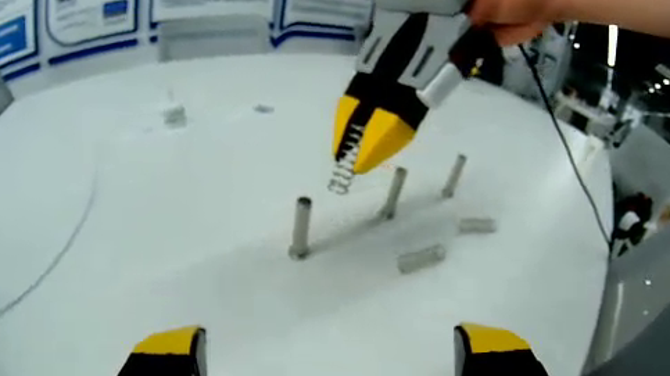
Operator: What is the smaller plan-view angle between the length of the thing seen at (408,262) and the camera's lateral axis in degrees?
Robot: 22°.
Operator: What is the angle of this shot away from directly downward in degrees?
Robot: 56°.
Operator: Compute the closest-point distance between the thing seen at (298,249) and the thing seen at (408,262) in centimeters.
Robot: 7.8 centimetres.
